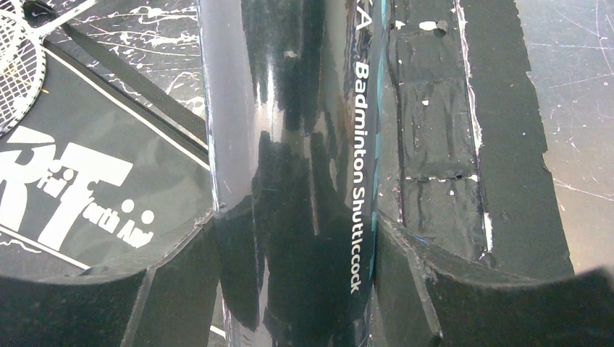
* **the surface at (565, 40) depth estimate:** 291 millimeters
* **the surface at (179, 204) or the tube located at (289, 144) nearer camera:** the tube located at (289, 144)
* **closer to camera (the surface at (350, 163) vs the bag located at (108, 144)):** the surface at (350, 163)
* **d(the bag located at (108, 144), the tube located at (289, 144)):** 306 millimeters
